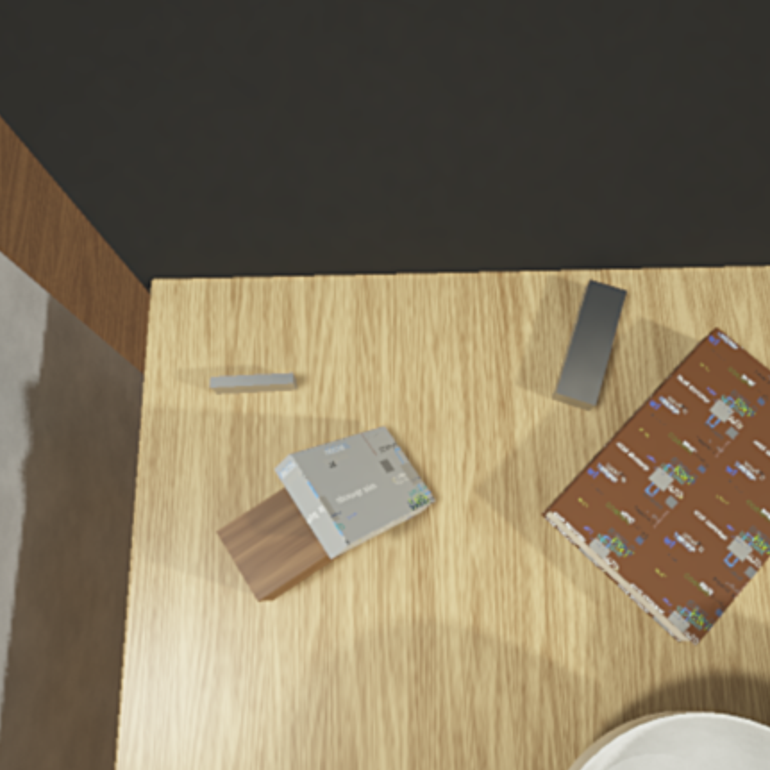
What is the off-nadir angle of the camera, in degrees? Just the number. 17
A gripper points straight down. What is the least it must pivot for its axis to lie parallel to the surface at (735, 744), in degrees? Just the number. 28
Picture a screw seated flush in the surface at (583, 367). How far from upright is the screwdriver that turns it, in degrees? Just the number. 0
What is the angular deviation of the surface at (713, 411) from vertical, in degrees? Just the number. 90
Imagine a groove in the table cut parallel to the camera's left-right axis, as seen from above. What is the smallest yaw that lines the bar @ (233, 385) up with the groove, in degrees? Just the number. 3
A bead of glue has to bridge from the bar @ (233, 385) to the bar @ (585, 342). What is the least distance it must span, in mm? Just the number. 191
